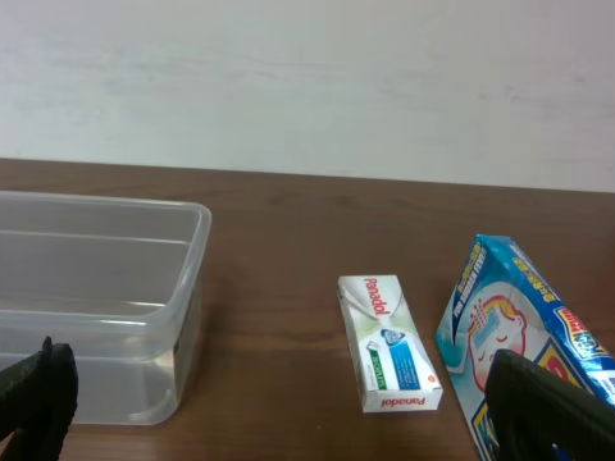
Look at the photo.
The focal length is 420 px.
Input: Which is further into the scene, the white Panadol box seen at 387,361 or the blue printed packet seen at 534,339? Reply in plain English.
Output: Measured from the camera, the farther of the white Panadol box seen at 387,361 and the blue printed packet seen at 534,339 is the white Panadol box.
Input: How far is the point at 541,168 from where the picture was taken? In inches, please. Reply in plain English.
Output: The camera sees the point at 541,168 at a depth of 25.0 inches.
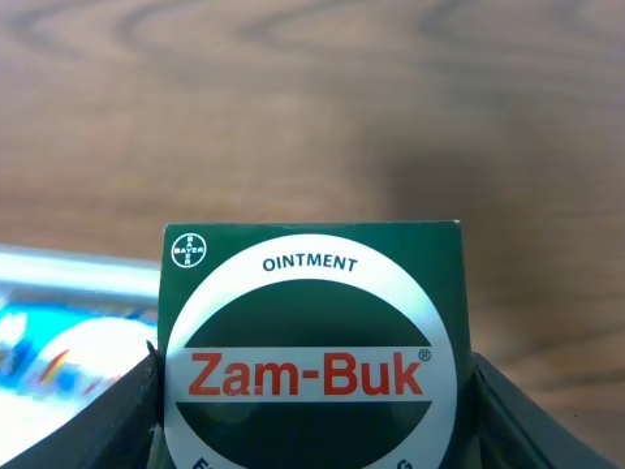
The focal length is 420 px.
Input: Which is further into the scene, the point at 99,269 or the green Zam-Buk ointment box seen at 313,345? Reply in plain English.
Output: Measured from the camera, the farther of the point at 99,269 and the green Zam-Buk ointment box seen at 313,345 is the point at 99,269.
Input: How far is the point at 620,272 from where the picture was taken? In inches, please. Reply in plain English.
Output: The camera sees the point at 620,272 at a depth of 10.0 inches.
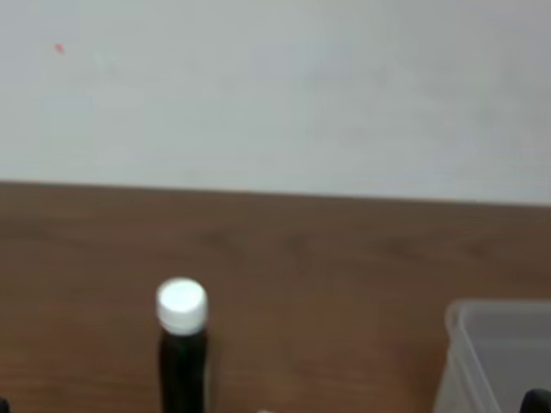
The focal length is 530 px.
Input: Which is further into the scene, the point at 325,130 or the white cap seen at 182,306? Reply in plain English.
Output: Measured from the camera, the farther of the point at 325,130 and the white cap seen at 182,306 is the point at 325,130.
Input: How far is the point at 30,247 from where the picture was taken? In inches, please. Reply in plain English.
Output: The camera sees the point at 30,247 at a depth of 20.8 inches.
